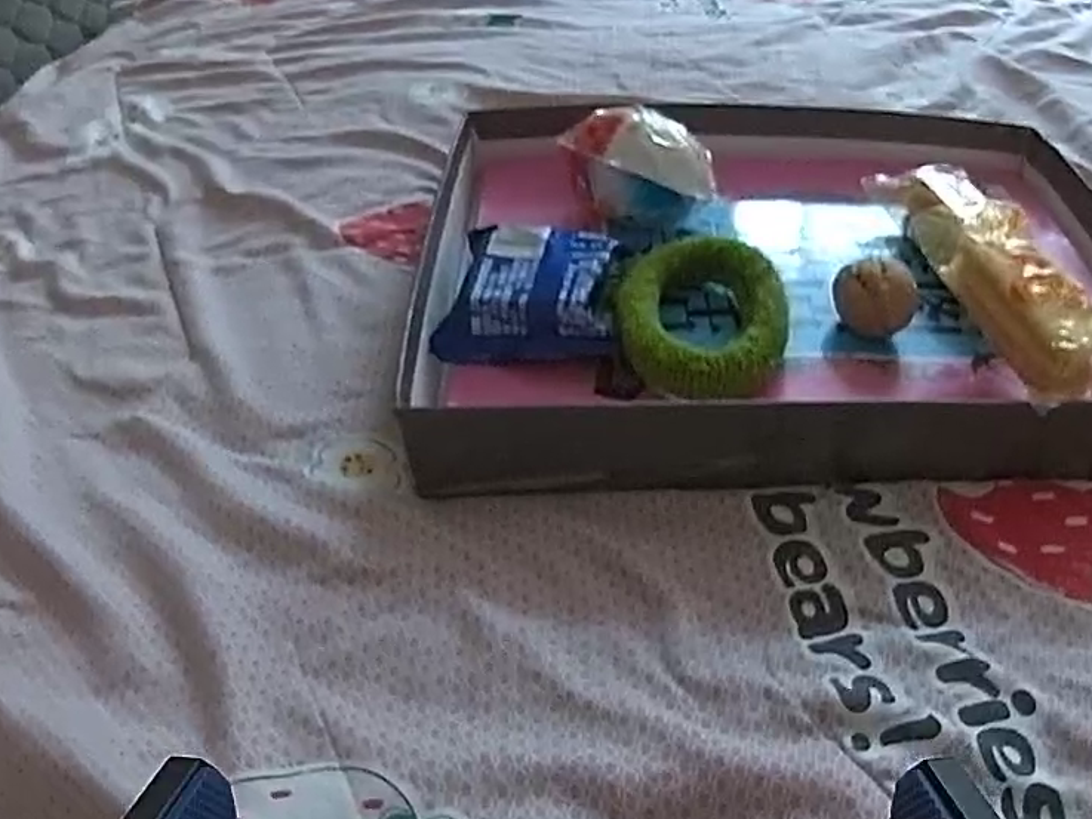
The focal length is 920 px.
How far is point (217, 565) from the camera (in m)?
0.274
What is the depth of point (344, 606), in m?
0.264
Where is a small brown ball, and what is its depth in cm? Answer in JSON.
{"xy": [876, 296], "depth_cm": 32.5}
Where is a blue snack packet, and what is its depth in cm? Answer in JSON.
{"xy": [535, 289], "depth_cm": 33.4}
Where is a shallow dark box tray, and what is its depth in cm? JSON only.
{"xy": [809, 452], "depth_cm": 29.0}
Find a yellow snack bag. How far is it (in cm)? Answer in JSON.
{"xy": [1017, 296], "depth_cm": 28.6}
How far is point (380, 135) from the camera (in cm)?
47.8
